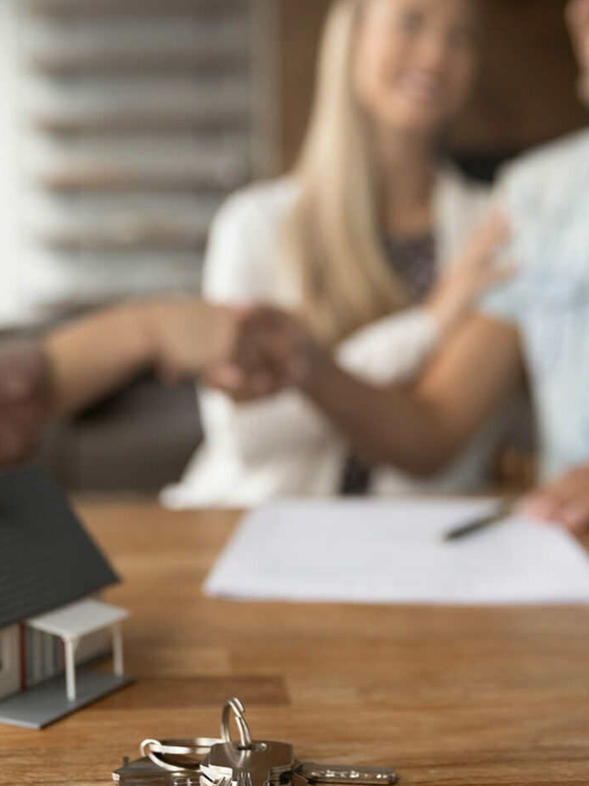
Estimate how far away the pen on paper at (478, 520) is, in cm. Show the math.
Opposite edges: (442, 541), (514, 503)
True span ≈ 6.4 cm
Span in pixels = √((514 − 442)² + (541 − 503)²) = 81 px
Focal length ≈ 1130 px
Depth = focal length × true span ÷ span in pixels = 1130 × 6.4 ÷ 81 = 89.3 cm
